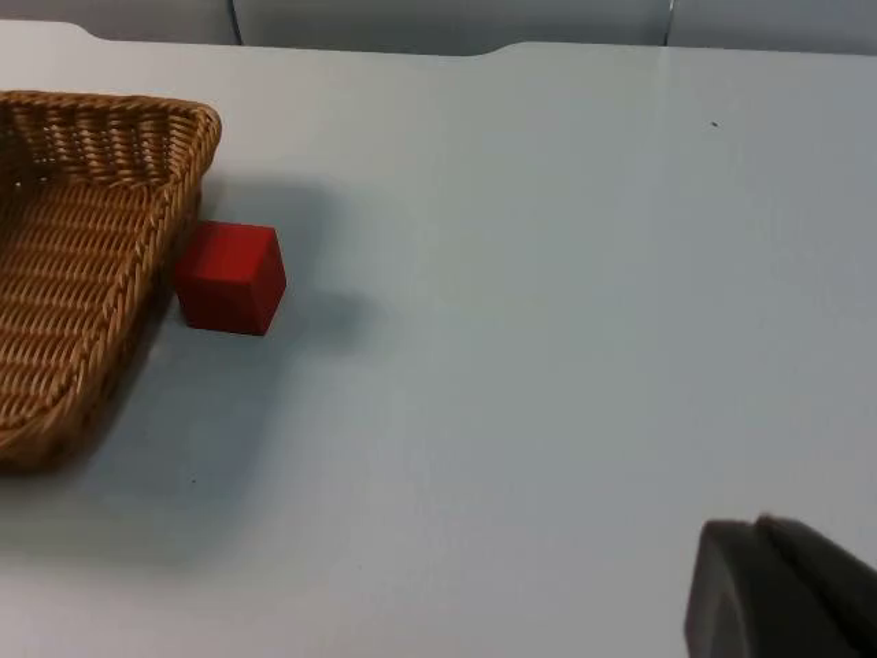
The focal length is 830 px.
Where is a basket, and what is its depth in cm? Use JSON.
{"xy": [81, 247], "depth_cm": 56.8}
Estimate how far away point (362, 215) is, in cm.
59.9
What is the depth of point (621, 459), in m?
0.46
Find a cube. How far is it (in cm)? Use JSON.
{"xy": [230, 277], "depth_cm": 48.8}
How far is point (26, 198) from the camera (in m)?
0.60
